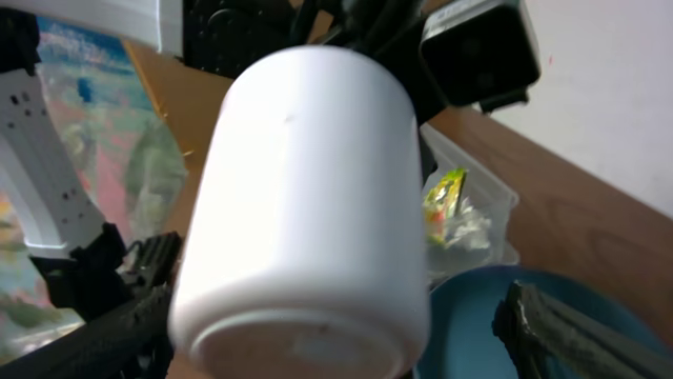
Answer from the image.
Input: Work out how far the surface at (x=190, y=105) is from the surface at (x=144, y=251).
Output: Just about 44.6 centimetres.
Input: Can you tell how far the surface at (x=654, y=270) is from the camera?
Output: The depth is 39.5 centimetres.
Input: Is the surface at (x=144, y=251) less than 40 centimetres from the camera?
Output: nope
